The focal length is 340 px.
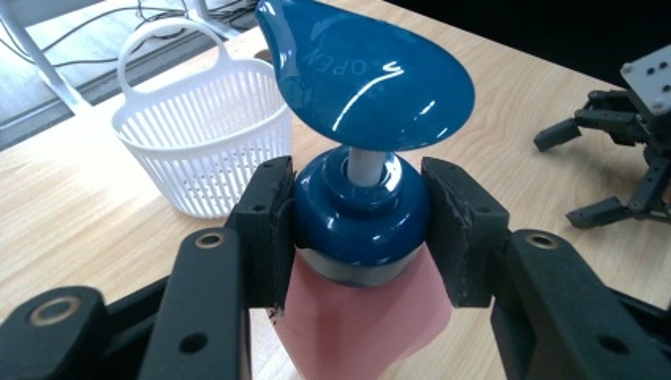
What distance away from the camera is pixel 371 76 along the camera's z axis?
64mm

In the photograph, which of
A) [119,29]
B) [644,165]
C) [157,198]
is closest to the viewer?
[157,198]

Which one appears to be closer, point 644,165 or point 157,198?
point 157,198

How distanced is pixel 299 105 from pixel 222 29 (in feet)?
6.275

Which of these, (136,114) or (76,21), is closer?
(136,114)

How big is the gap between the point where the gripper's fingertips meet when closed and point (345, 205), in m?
0.023

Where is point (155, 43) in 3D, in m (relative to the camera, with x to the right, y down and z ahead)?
(-0.897, -0.732, 1.701)

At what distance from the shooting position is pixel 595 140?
38.0cm

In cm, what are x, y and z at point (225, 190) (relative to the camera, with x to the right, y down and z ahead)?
(-9.1, 0.0, 28.5)

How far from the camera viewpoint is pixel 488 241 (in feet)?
0.260

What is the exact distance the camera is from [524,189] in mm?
338

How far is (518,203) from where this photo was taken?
0.328m

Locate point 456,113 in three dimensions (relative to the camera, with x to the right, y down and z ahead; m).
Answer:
(0.023, -0.015, 0.065)

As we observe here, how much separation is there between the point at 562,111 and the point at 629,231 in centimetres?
16.7

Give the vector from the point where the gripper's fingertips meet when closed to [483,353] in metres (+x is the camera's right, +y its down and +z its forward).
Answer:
(0.101, 0.122, 0.137)

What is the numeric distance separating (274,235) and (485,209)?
0.162ft

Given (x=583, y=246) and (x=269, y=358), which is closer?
(x=269, y=358)

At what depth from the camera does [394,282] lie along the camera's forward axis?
0.100m

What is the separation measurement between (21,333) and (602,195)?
1.372ft

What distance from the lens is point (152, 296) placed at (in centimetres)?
7.2

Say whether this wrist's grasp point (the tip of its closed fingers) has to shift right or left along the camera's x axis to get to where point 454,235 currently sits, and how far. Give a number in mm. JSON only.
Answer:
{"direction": "right", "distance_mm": 25}

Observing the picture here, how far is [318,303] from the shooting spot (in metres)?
0.099

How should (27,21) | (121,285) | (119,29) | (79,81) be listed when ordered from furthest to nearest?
(119,29), (79,81), (27,21), (121,285)

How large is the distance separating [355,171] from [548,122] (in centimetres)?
40.3

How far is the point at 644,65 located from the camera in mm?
264

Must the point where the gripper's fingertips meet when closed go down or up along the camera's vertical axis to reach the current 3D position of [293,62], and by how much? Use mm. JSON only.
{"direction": "up", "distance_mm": 21}
